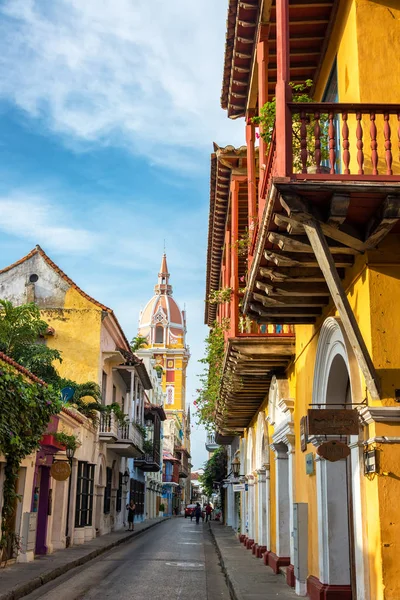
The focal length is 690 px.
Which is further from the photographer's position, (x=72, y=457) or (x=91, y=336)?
(x=91, y=336)

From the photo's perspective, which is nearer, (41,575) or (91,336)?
(41,575)

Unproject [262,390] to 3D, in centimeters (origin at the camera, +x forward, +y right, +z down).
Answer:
(1577, 143, 208)

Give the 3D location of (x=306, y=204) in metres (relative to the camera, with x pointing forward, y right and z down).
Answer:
(6.29, 0.97, -0.87)

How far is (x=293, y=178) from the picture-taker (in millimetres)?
6145

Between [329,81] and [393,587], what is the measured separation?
6.41 m

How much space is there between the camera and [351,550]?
8570 millimetres

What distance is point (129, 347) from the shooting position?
33281 mm

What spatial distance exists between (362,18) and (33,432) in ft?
35.0

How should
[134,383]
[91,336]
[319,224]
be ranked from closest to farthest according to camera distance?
[319,224]
[91,336]
[134,383]

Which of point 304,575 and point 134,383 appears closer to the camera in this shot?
point 304,575

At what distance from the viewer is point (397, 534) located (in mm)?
6215

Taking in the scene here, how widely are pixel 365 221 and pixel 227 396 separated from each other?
10.9 meters

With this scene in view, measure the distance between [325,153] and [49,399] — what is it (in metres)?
10.1

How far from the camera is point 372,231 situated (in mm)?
6582

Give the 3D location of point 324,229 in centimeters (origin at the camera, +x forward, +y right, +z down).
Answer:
(658, 119, -67)

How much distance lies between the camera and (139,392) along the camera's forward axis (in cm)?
3909

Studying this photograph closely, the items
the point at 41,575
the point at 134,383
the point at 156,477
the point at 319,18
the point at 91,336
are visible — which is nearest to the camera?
the point at 319,18

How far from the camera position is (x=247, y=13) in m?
9.91

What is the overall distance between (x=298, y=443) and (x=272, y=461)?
4.78 meters

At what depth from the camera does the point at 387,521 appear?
625 cm

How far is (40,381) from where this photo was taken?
15633mm

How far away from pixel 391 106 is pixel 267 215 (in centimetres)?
152
